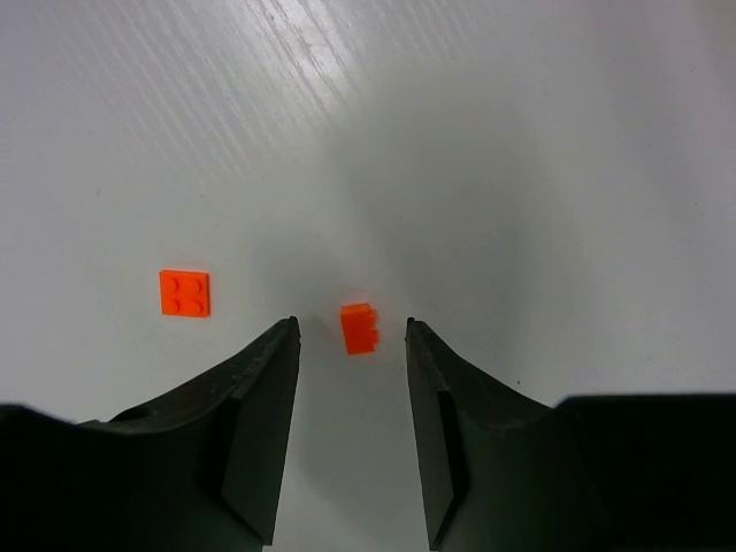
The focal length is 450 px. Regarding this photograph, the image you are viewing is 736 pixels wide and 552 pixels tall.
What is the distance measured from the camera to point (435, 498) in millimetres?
91

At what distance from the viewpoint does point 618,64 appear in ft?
0.442

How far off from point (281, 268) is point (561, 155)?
10.0 cm

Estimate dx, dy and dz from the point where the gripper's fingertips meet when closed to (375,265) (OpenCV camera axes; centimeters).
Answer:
(0.8, -2.2, 0.6)

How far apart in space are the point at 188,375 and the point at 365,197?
9.5cm

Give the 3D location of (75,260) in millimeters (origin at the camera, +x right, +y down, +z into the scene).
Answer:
(-103, -6, 155)

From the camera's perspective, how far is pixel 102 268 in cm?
15.6

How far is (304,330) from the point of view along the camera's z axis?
16.3 cm

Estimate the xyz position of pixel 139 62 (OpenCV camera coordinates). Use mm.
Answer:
(-71, -65, 135)

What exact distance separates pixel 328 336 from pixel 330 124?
73 mm

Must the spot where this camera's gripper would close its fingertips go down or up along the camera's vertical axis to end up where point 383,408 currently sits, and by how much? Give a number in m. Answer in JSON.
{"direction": "down", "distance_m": 0.032}

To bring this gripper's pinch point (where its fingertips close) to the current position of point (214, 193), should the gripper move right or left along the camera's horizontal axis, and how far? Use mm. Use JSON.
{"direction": "left", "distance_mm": 45}

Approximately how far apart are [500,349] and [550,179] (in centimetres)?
6.2

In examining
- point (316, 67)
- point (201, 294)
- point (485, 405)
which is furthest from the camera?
point (201, 294)

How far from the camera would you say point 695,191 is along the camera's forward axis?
0.147 m

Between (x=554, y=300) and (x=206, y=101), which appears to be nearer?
(x=206, y=101)

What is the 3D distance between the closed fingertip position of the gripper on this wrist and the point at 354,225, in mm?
35

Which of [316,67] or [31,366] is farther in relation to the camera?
[31,366]

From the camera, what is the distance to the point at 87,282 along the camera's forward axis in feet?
0.517

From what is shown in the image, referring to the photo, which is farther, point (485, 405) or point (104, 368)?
point (104, 368)

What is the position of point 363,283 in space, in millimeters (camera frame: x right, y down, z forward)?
(-3, 2, 157)

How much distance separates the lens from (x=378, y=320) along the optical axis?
162 millimetres

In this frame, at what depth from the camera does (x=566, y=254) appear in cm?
15.4

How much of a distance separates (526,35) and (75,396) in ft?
0.666

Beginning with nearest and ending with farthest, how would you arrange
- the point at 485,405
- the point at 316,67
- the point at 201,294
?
the point at 485,405 → the point at 316,67 → the point at 201,294

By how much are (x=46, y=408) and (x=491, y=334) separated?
17.4cm

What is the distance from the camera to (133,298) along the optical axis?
0.159 metres
